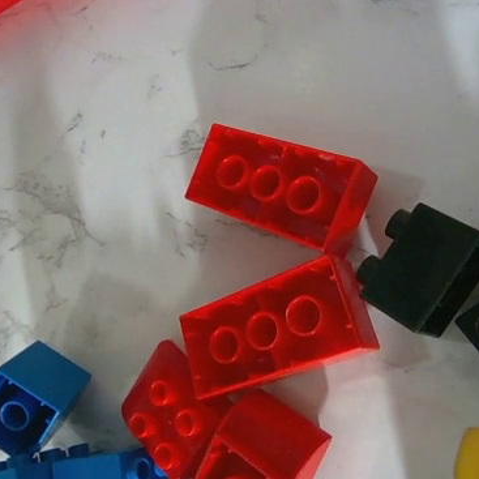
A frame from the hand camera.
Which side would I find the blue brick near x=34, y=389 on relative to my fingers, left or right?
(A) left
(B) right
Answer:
A
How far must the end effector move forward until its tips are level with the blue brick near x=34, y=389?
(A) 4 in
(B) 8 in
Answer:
A
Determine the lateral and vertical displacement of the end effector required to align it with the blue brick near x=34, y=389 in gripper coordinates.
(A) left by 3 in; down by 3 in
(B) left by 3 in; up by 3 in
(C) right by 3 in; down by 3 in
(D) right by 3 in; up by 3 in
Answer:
A
